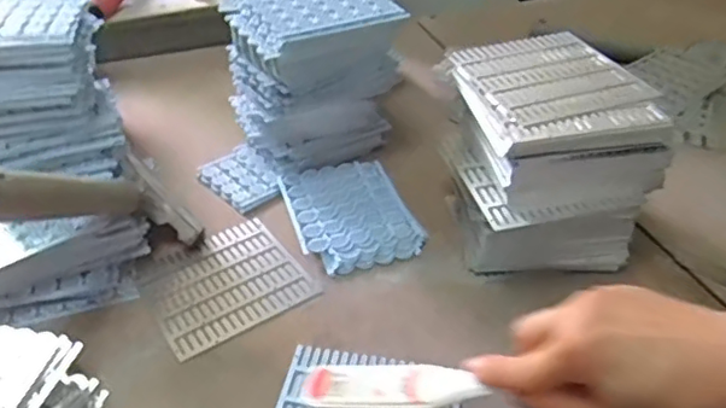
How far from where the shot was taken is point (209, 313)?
0.482m

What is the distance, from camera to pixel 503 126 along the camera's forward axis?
43.7 centimetres

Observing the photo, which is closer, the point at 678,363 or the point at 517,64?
the point at 678,363

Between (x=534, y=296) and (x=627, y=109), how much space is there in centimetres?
14.6

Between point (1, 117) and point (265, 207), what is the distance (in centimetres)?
21.4

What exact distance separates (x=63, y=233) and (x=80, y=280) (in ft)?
0.128

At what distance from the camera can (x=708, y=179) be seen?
0.583 m

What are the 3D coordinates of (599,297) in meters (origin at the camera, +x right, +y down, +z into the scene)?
(0.122, 0.048, 0.350)

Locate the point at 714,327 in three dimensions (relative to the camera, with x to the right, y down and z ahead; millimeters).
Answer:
(169, 59, 327)

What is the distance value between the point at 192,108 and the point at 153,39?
0.127 m

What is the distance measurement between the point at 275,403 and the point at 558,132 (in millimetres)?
246

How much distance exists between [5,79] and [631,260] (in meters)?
0.493

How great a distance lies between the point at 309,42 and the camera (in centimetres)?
49.9

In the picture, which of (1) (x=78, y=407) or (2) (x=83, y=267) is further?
(2) (x=83, y=267)

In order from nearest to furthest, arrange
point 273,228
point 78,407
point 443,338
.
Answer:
1. point 78,407
2. point 443,338
3. point 273,228

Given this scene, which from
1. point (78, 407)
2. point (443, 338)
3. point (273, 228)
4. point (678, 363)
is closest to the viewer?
point (678, 363)

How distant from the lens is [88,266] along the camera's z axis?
1.664ft

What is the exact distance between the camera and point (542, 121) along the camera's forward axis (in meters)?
0.439

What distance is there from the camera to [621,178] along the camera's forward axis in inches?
17.66

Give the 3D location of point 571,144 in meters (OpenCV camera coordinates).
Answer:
(0.132, -0.038, 0.432)

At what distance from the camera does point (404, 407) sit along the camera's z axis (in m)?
0.388

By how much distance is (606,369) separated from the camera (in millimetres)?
323

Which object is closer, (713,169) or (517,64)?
(517,64)
